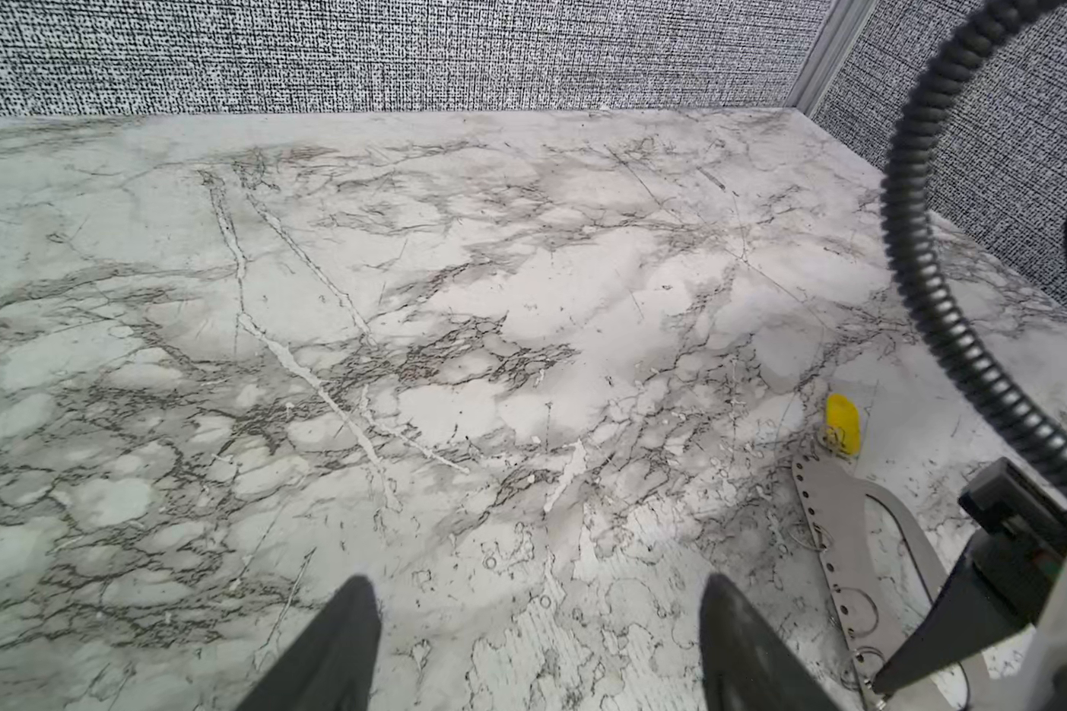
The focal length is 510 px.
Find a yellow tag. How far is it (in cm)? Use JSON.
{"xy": [844, 435], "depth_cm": 34.7}
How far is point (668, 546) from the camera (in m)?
0.273
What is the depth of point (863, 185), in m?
0.635
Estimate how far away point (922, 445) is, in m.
0.363
